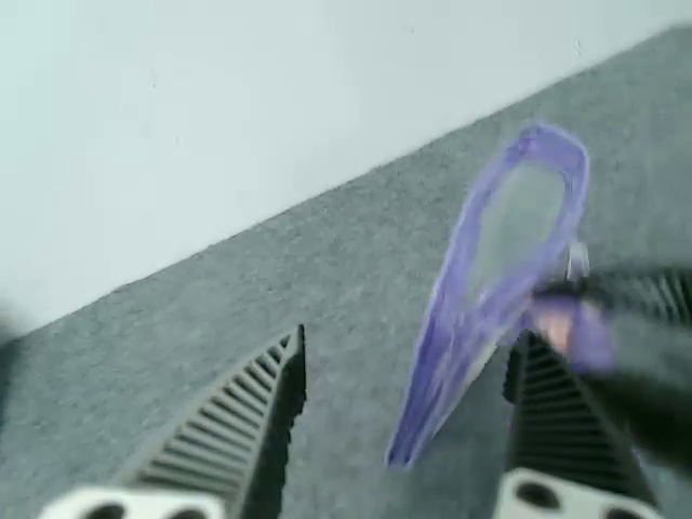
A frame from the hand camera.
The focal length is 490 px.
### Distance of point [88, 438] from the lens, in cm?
40.7 centimeters.

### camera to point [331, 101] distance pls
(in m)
0.516 meters.

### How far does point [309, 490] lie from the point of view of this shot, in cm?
34.0 centimeters.

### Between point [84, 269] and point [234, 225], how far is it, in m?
0.157 meters.

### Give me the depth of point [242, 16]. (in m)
0.431 meters.

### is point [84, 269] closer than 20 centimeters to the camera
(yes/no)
No.

